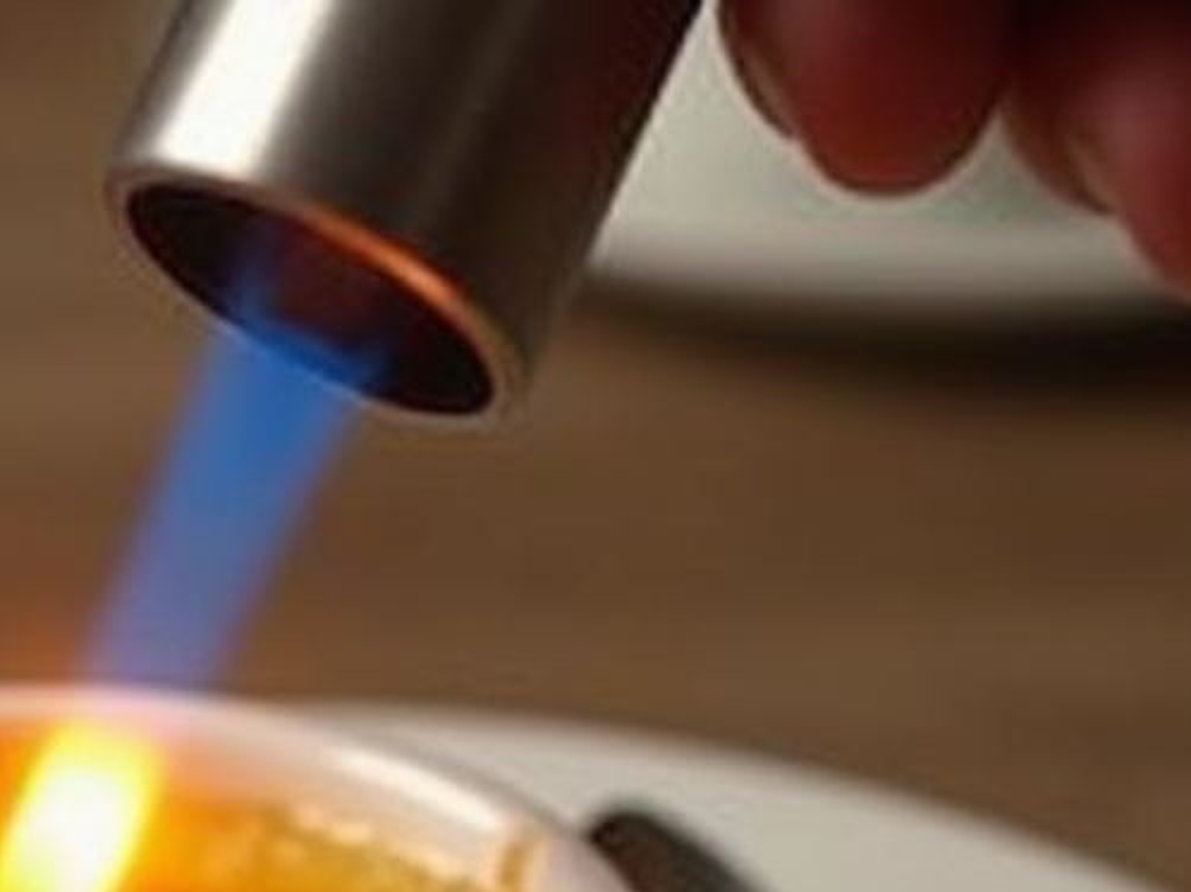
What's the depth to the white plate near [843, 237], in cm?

65.3 cm

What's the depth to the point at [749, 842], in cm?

53.1 cm

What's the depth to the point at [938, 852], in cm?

52.6 cm

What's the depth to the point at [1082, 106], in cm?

46.3 cm

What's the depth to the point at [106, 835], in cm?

49.3 cm

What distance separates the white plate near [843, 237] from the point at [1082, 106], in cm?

19.0 cm

